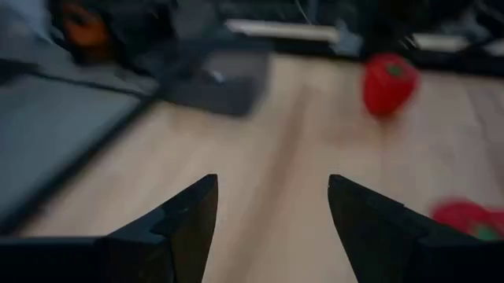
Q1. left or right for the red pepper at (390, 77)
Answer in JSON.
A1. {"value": "right"}

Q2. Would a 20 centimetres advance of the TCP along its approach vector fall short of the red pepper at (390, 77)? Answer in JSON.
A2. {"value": true}

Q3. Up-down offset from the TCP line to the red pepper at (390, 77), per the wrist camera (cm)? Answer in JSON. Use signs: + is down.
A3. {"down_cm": -2}

